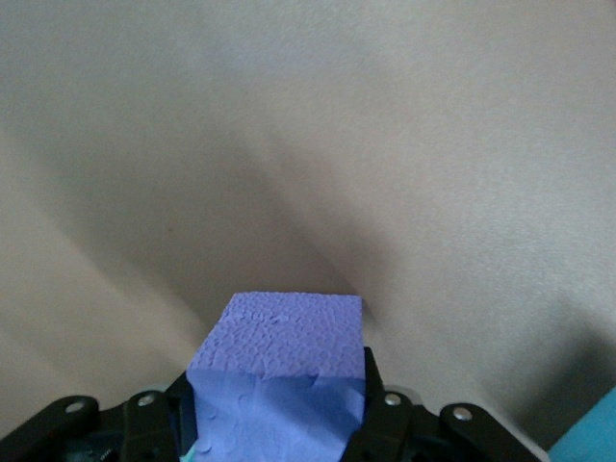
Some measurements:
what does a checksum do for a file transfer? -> It lets you check that the data arrived without being corrupted.
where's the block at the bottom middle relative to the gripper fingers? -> between the two fingers
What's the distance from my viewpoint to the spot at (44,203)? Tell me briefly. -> Roughly 184 millimeters from the viewpoint.
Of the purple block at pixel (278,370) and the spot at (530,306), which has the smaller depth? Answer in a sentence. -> The purple block at pixel (278,370) is the nearer one.
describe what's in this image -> A black gripper holds a bluish-purple textured block over a plain pale surface with soft shadows, and part of a teal object shows in the bottom right corner.
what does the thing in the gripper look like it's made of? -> foam, by the look of it
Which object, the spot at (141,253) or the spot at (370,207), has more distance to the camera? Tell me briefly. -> Farther: the spot at (141,253)
